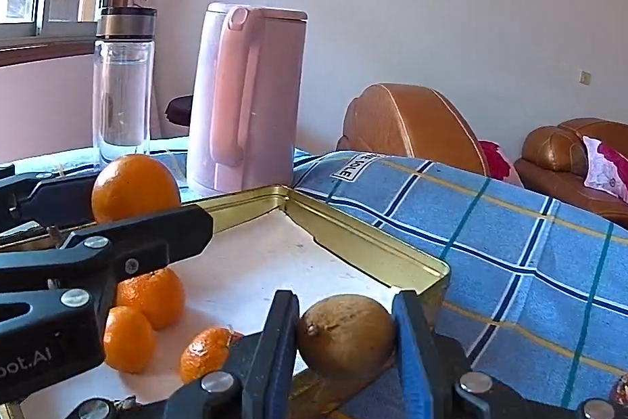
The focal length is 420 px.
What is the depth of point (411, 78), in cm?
249.9
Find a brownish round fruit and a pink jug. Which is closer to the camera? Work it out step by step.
Brownish round fruit: at (345, 336), depth ≈ 10.3 cm
Pink jug: at (244, 112), depth ≈ 41.3 cm
Comparison: 10.3 < 41.3
Closer: brownish round fruit
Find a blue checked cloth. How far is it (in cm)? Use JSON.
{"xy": [560, 302], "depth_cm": 33.0}
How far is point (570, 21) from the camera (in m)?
2.368
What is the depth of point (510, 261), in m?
0.383
